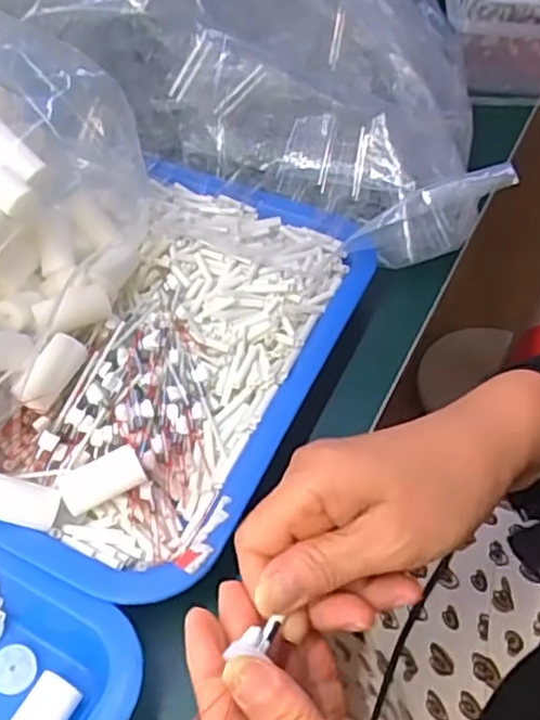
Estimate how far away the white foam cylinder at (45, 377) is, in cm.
36.7
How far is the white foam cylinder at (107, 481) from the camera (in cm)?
35.3
